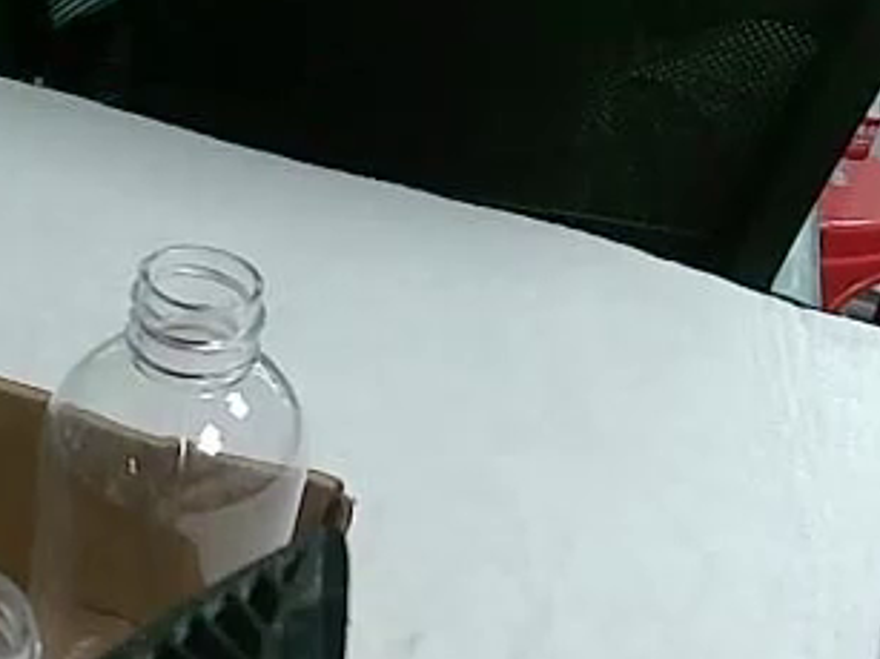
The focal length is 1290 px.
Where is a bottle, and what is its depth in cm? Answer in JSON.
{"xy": [173, 436], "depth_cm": 18.7}
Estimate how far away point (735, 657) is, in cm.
31.2
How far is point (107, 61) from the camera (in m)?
0.65
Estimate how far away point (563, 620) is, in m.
0.31
